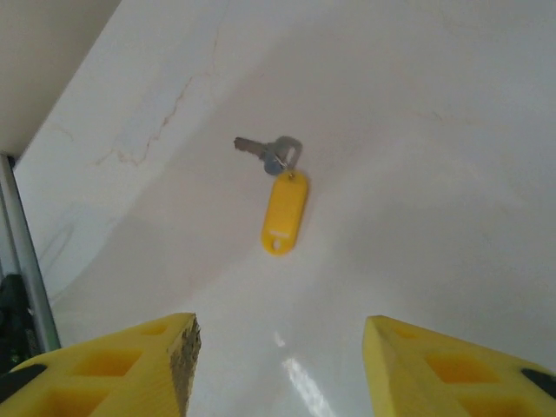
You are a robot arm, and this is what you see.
- closest between the spot at column 422, row 338 and the glossy yellow oval tag near column 284, row 213: the spot at column 422, row 338
- camera-nearest of the spot at column 51, row 167 and the spot at column 481, row 127: the spot at column 481, row 127
- proximity winner the spot at column 376, row 349 vs the spot at column 483, row 139: the spot at column 376, row 349
- camera-to-spot at column 429, row 327 distance: 5.7 inches
